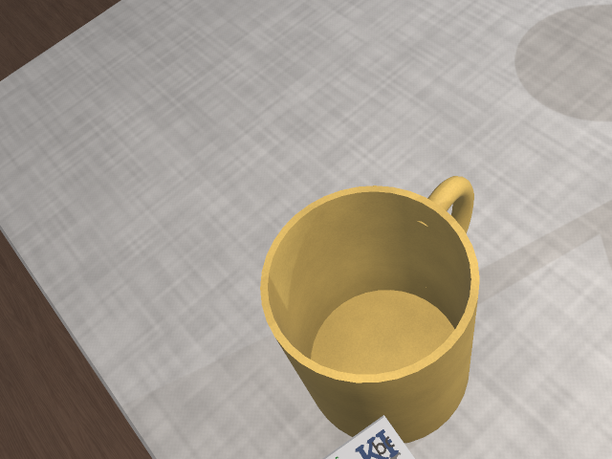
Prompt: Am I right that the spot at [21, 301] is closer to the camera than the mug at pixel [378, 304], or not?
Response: no

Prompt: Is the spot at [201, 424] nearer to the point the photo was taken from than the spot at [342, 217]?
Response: no

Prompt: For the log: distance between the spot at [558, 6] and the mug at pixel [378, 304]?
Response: 0.255m

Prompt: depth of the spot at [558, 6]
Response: 0.425m

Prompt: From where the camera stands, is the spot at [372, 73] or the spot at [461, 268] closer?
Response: the spot at [461, 268]

